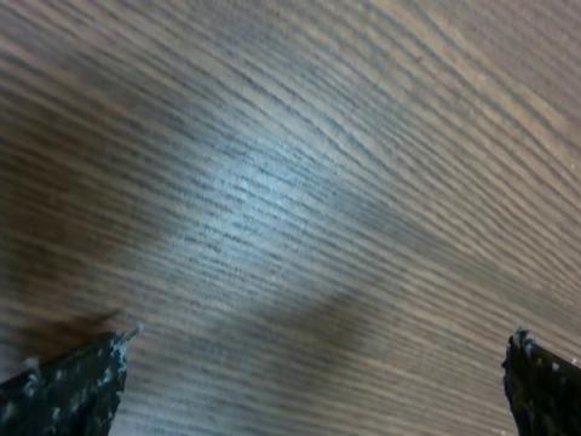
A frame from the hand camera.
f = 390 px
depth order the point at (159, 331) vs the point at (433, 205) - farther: the point at (433, 205)
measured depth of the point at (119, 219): 11 cm
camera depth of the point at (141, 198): 11 cm
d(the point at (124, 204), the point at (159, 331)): 4 cm
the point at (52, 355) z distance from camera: 11 cm
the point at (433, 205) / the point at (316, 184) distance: 5 cm
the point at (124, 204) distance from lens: 11 cm
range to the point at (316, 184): 13 cm
